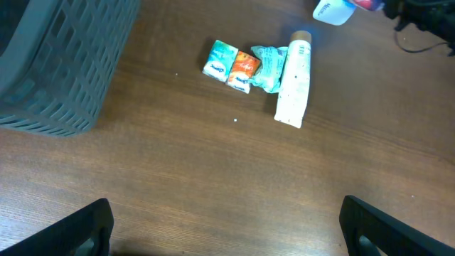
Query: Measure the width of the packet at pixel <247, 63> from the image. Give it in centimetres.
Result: 4.1 cm
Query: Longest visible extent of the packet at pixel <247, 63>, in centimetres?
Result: 7.4 cm
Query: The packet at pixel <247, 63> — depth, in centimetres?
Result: 46.9 cm
